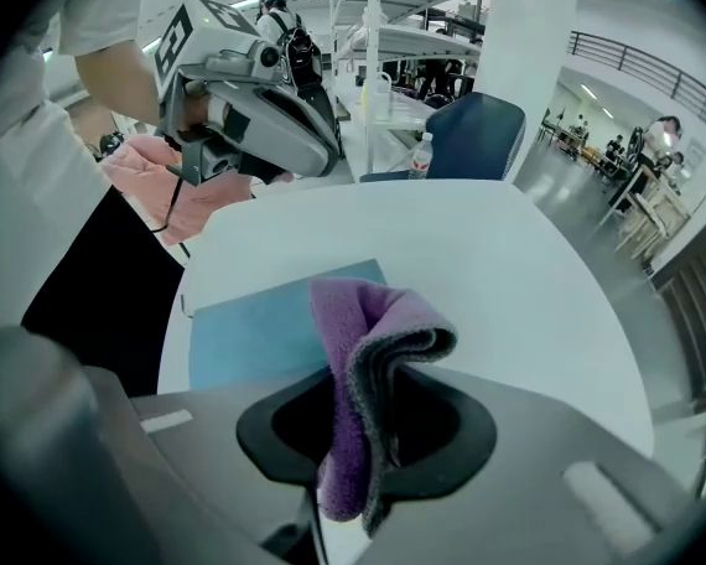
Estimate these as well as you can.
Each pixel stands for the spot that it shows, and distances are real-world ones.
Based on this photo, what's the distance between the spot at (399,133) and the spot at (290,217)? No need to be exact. That's roughly 81 inches.
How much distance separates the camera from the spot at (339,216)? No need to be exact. Approximately 10 inches.
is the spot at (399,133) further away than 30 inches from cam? yep
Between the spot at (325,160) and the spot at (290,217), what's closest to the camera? It looks like the spot at (325,160) is nearer.
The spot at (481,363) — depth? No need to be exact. The spot at (481,363) sits about 6 inches away.
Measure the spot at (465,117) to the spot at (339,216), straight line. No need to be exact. Roughly 29 inches.
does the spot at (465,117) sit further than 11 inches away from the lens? yep
